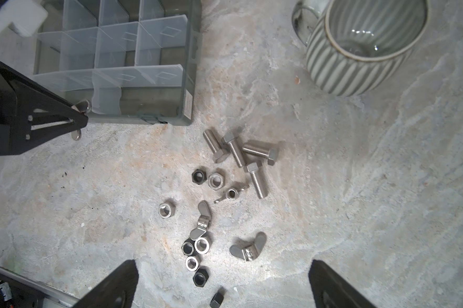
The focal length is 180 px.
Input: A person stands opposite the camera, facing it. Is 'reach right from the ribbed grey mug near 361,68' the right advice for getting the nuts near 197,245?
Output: yes
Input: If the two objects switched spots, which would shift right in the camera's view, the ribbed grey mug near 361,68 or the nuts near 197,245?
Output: the nuts
